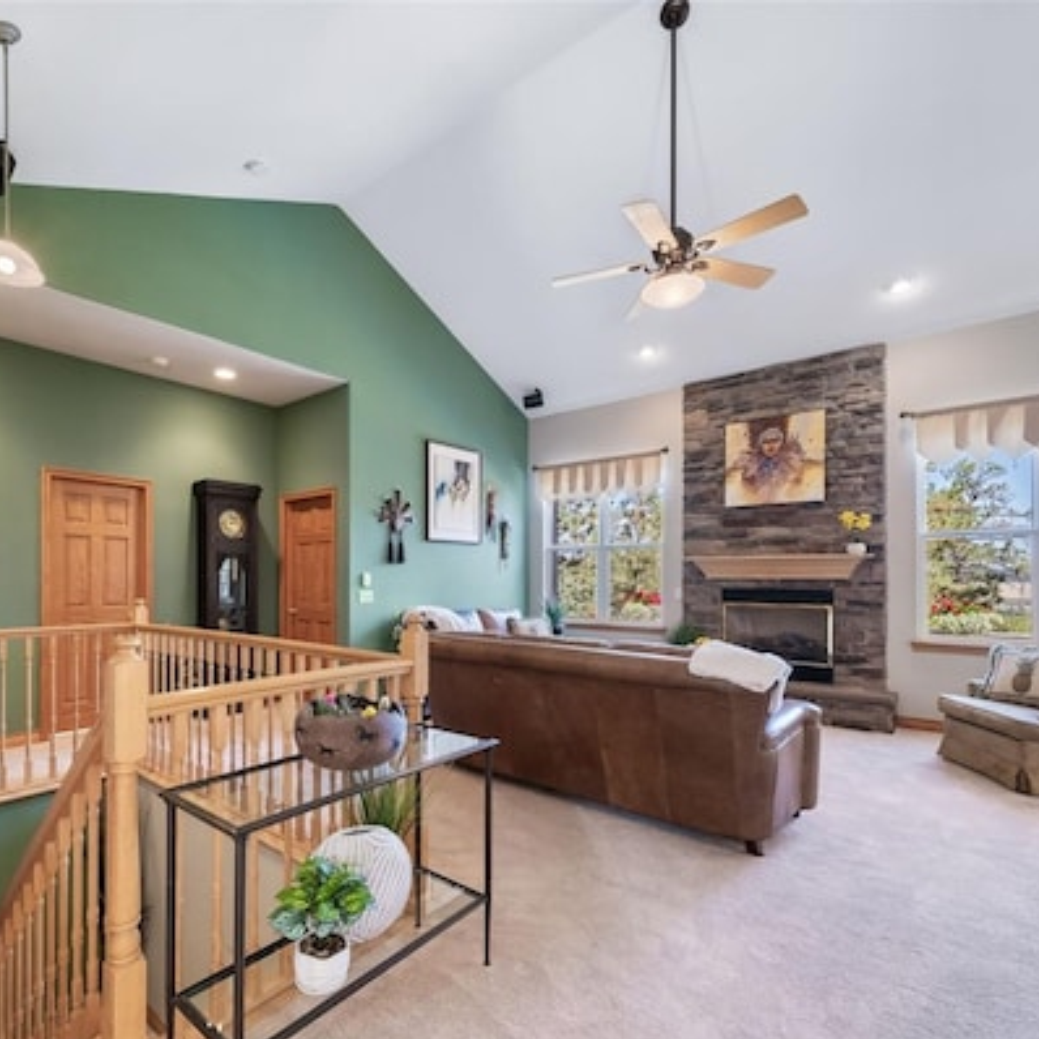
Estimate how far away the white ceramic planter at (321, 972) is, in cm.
167.5
